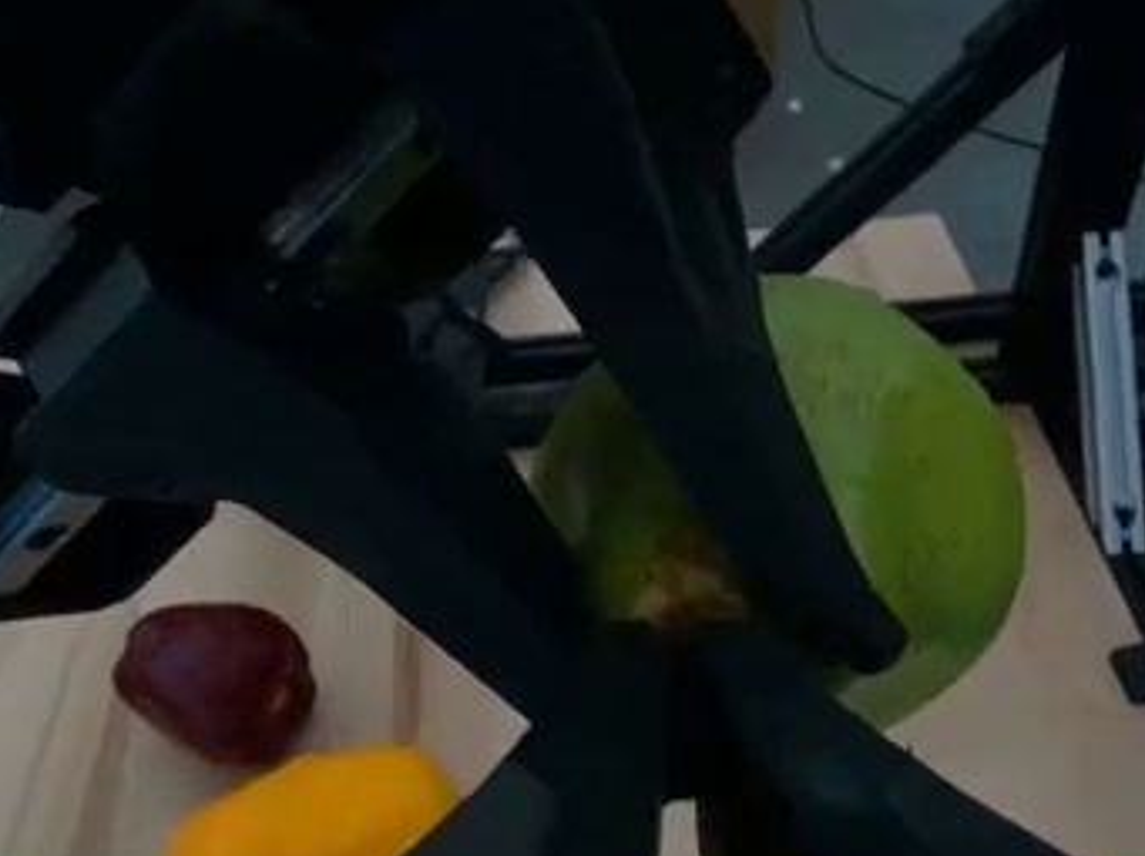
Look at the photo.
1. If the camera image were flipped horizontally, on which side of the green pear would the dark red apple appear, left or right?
right
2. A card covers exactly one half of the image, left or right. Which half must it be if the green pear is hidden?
right
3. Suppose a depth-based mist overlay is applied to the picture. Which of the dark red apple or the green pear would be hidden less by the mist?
the green pear
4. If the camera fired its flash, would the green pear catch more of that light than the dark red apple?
yes
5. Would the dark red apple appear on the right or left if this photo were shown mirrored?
right
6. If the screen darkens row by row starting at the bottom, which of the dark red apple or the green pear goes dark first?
the dark red apple
